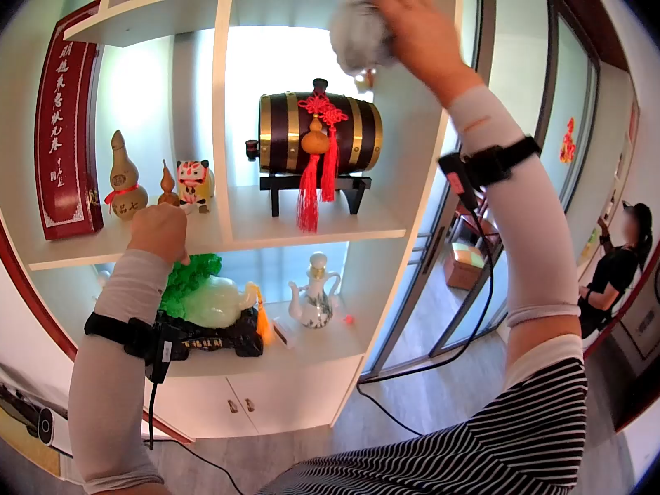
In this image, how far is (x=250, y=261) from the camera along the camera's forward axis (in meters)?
0.717

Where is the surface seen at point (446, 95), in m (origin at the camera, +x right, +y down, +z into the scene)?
(0.119, -0.154, 0.206)

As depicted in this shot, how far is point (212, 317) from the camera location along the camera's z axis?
20.99 inches

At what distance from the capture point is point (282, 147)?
359mm

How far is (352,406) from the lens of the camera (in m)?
1.322

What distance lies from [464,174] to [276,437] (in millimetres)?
1470

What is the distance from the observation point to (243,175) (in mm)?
523

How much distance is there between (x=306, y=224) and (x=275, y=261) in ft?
1.174

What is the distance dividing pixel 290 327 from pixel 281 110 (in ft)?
1.752

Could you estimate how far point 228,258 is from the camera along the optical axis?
2.368 feet

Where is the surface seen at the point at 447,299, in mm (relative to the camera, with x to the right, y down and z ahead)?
(1089, 474, 2135)

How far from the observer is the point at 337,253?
747mm

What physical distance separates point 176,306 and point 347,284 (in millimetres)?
499

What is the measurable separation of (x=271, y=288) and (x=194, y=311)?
30.1 centimetres

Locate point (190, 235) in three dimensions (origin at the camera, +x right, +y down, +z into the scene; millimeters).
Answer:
(-230, -20, 376)

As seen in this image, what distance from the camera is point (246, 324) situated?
58.6 centimetres

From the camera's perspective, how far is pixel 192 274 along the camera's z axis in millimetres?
466
